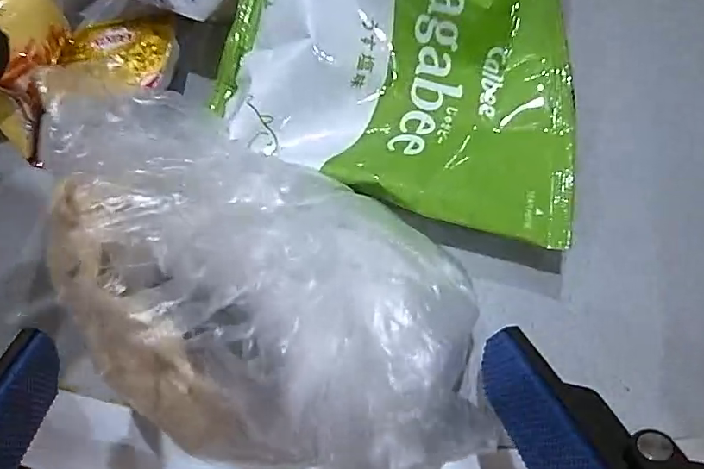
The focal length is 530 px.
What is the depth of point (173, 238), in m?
0.10
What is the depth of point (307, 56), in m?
0.15
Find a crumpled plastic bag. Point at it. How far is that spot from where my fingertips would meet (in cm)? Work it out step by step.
Where the fingertips would meet: at (279, 338), depth ≈ 12.9 cm
Crumpled plastic bag: at (248, 267), depth ≈ 9.4 cm
Forward = object depth - fingertip depth = 9.4 - 12.9 = -3.5 cm
Right of the fingertips ≈ -0.6 cm
Down from the fingertips ≈ -2.3 cm
Total distance = √(forward² + right² + down²) = √((-3.5)² + (-0.6)² + (-2.3)²) = 4.2 cm
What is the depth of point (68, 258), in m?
0.11
